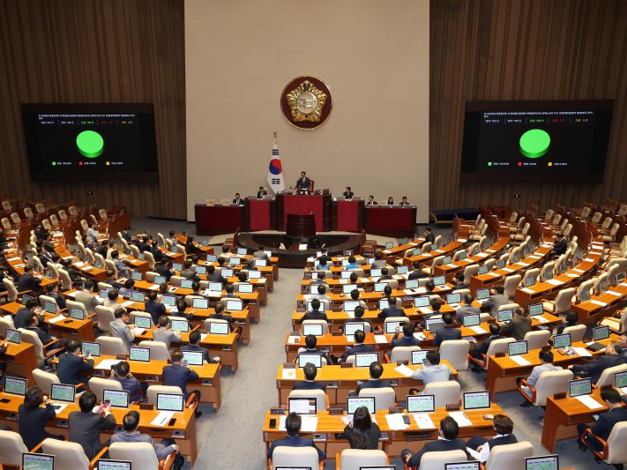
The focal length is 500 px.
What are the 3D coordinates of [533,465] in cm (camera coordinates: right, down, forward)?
(230, 242, 526)

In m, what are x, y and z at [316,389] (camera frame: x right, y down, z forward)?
(0.04, 2.17, 7.01)

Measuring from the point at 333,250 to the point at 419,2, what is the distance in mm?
11044

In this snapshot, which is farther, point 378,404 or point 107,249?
point 107,249

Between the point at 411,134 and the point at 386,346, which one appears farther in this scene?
the point at 411,134

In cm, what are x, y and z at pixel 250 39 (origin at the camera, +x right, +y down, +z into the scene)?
(-263, -823, 2093)

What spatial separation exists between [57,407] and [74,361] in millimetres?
960

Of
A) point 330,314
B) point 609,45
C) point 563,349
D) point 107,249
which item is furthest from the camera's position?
point 609,45

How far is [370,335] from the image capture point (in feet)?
29.5

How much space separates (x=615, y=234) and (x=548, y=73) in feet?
27.8

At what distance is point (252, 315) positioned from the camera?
1164 centimetres

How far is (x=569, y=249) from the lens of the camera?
547 inches

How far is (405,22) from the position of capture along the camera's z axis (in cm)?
2048

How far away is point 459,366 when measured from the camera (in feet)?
27.5

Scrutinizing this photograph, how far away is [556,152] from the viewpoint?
838 inches

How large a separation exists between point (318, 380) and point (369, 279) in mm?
5771

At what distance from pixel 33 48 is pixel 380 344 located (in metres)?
21.9

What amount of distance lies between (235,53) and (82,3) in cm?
730

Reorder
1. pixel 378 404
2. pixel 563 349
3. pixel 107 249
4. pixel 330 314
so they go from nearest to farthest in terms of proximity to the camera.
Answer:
pixel 378 404 → pixel 563 349 → pixel 330 314 → pixel 107 249

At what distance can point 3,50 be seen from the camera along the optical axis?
22.5 meters

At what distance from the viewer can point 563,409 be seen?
6575 mm

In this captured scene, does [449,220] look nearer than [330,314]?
No

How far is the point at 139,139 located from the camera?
22455 mm
